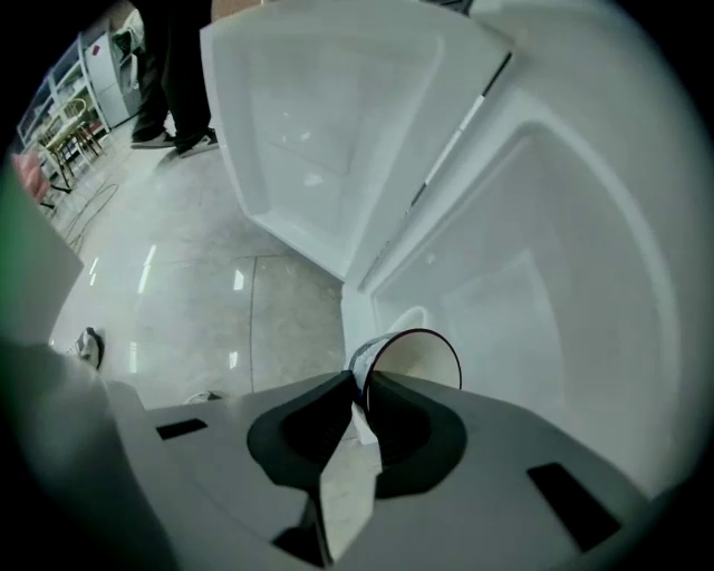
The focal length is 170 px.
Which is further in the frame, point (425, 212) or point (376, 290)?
point (376, 290)

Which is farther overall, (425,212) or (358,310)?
(358,310)

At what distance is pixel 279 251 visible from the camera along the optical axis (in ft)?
1.16

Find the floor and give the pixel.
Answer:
[191, 291]

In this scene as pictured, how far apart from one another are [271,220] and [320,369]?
11.97 inches

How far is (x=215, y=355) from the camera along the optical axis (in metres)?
0.25

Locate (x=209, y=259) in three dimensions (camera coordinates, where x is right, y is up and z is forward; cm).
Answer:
(-34.9, 6.6, 30.4)

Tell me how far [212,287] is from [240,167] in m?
0.24

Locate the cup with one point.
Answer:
(423, 360)

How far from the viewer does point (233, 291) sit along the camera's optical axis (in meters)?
0.30

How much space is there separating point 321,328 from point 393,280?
17.6cm

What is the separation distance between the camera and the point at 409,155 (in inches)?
3.99

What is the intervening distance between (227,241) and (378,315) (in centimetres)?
38.6

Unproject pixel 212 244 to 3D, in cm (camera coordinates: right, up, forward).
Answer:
(-35.6, 10.3, 31.7)

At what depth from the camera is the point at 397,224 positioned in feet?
0.51

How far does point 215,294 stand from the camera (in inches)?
11.23

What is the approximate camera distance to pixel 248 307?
0.30 meters

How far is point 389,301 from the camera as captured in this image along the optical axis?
0.909 feet

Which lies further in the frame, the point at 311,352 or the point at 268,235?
the point at 268,235
